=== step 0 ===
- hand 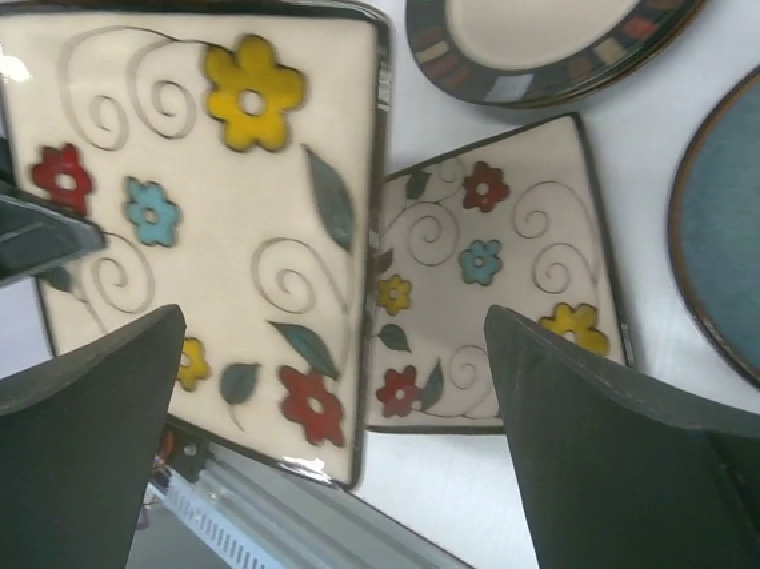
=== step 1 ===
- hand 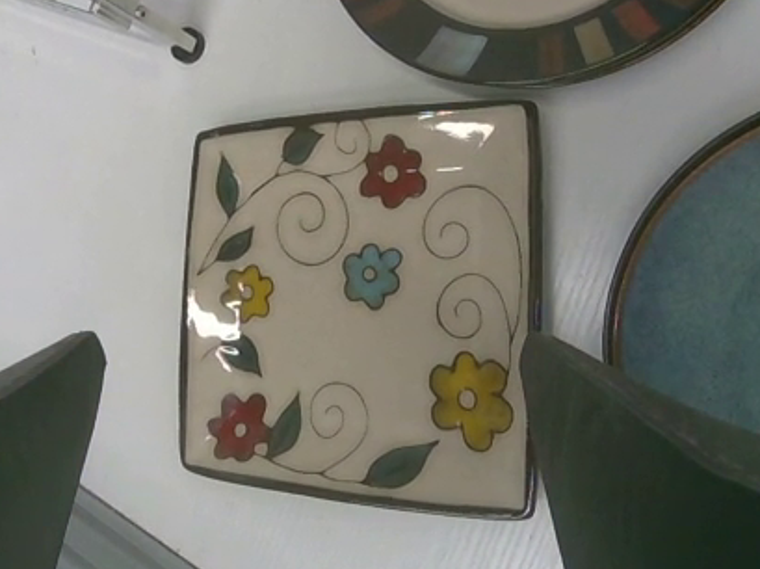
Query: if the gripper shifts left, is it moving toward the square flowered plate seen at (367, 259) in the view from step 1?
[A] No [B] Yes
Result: A
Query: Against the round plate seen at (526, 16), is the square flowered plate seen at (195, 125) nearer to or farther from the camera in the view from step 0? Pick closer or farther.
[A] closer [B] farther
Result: A
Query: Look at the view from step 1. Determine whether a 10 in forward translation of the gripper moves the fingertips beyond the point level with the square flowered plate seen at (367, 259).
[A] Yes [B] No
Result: A
